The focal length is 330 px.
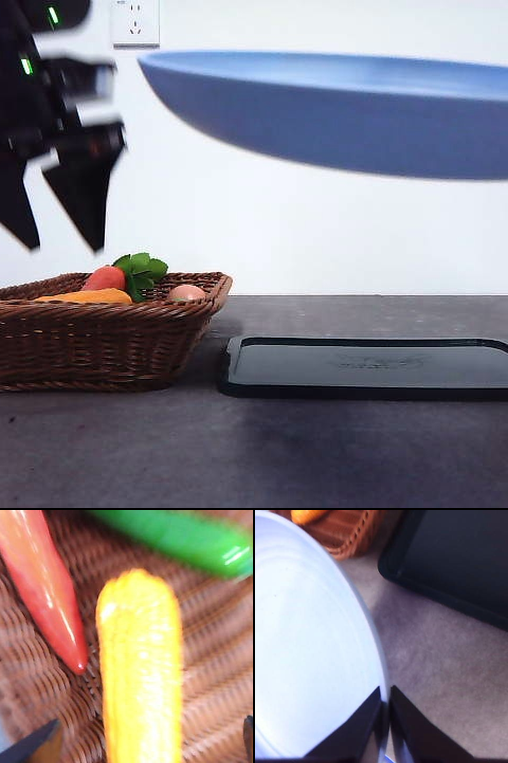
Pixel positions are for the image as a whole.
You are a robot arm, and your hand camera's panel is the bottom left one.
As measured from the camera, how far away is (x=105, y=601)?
19.0 centimetres

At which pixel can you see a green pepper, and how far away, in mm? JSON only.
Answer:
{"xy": [171, 530], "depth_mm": 209}

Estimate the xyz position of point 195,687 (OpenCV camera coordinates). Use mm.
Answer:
(46, 35, 217)

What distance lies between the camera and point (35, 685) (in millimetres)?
186

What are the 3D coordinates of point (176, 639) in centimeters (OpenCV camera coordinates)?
(2.8, 0.2, 18.5)

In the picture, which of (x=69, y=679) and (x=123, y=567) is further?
(x=123, y=567)

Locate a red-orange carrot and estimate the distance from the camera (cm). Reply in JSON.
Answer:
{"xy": [25, 560], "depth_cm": 19.9}

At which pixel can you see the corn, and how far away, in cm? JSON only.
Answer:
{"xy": [139, 691], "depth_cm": 17.3}

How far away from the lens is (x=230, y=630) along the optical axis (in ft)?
0.724

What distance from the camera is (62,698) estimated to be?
196mm

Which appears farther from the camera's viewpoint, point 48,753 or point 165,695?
point 165,695

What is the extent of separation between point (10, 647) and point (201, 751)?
0.437ft

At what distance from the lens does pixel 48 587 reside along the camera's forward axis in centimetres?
20.2

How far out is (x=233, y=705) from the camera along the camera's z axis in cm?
21.3

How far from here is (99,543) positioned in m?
0.237

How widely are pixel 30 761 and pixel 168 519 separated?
0.167 metres

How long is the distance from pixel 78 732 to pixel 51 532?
0.137m

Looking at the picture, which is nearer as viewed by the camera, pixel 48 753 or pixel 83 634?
pixel 48 753

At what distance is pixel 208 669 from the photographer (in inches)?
8.58

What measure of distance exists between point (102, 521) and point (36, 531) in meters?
0.049
